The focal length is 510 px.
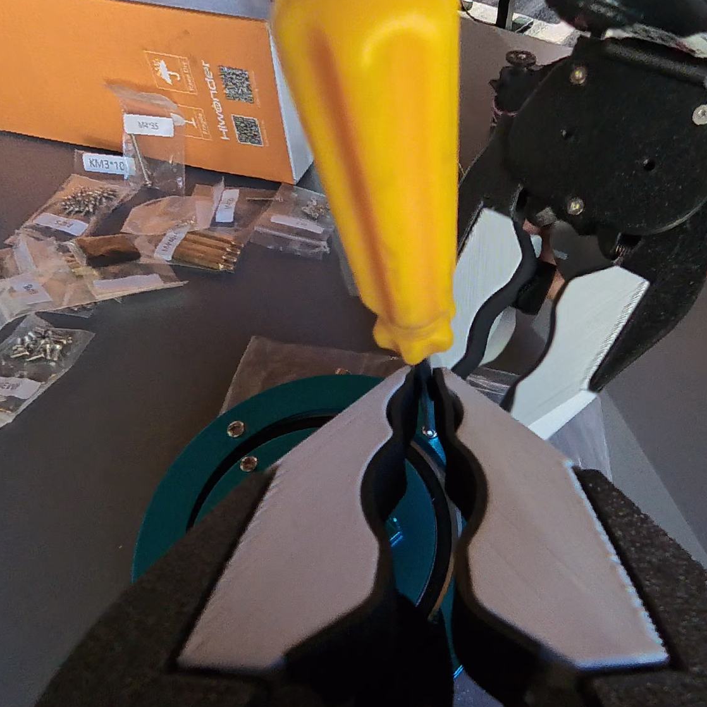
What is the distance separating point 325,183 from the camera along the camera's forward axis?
0.08 m

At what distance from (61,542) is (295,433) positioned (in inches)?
3.91

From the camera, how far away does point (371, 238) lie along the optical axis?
82mm

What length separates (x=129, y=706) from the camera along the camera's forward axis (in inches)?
2.32

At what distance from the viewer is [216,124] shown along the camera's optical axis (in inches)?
13.31

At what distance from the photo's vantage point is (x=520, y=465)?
0.09 meters

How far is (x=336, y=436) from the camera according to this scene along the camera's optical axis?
10.5 cm

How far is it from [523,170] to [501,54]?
37.9 centimetres

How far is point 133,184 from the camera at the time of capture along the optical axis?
355 millimetres

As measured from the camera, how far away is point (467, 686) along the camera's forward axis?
15.3 cm

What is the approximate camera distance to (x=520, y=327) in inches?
10.39

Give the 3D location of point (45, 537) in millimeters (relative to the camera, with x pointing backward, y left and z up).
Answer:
(-204, 112, -71)

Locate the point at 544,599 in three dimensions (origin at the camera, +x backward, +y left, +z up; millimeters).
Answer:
(-64, -27, -34)

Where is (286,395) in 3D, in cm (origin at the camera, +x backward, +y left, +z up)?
(-19.0, 2.2, -1.7)
